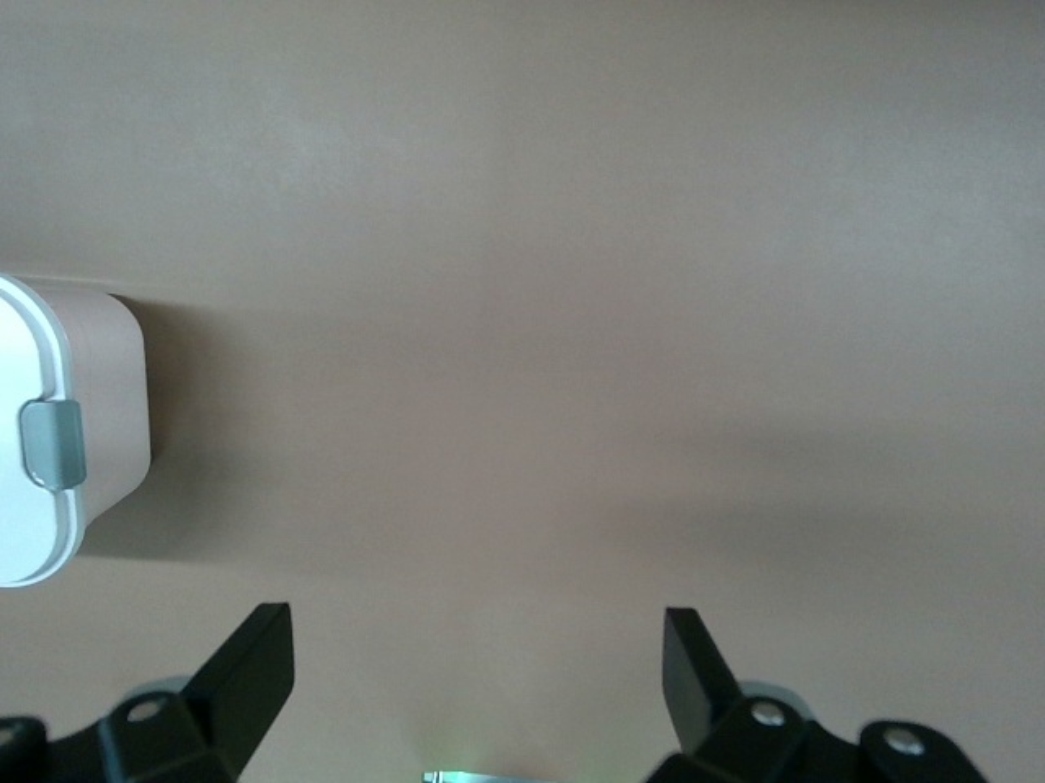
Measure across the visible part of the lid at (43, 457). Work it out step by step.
Physical span ≈ 20.7 cm
Opposite edges: (43, 300), (43, 578)
Span in the image = 578 - 300 = 278 px
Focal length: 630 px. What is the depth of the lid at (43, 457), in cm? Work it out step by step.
Depth = focal length * physical span / span in the image = 630 * 20.7 / 278 = 46.9 cm
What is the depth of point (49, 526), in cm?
45.5
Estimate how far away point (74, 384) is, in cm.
45.7
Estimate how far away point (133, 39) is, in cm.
53.3
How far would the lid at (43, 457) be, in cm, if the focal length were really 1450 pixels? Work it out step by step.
Depth = focal length * physical span / span in the image = 1450 * 20.7 / 278 = 108.0 cm
